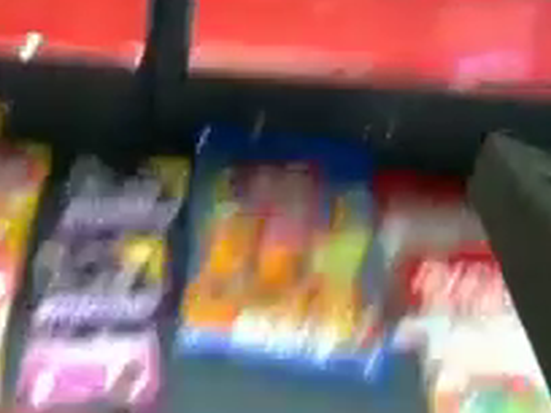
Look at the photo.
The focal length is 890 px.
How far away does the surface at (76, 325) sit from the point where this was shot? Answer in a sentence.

From where the picture was taken, the surface at (76, 325) is about 0.681 m away.

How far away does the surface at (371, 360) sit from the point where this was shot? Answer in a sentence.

From where the picture was taken, the surface at (371, 360) is about 0.705 m away.

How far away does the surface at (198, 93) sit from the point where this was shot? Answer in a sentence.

From where the picture was taken, the surface at (198, 93) is about 0.799 m away.

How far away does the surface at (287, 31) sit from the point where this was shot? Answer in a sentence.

From where the picture was taken, the surface at (287, 31) is about 0.366 m away.

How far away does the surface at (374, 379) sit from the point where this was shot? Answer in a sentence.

From where the picture was taken, the surface at (374, 379) is about 0.710 m away.

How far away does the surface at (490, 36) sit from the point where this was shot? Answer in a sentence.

From where the picture was taken, the surface at (490, 36) is about 0.376 m away.

